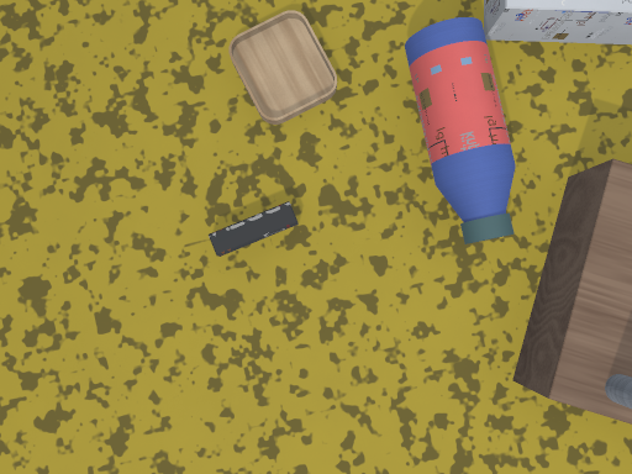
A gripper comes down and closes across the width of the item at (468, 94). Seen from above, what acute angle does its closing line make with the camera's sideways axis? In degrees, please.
14
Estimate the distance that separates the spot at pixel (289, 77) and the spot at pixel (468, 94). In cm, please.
12.1
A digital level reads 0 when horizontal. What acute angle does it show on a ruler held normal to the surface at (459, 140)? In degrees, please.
63
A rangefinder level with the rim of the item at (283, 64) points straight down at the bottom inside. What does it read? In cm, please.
0.8
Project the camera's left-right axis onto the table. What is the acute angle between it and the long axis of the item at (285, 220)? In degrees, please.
23
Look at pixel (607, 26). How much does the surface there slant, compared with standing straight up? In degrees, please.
0
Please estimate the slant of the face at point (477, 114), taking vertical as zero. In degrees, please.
86
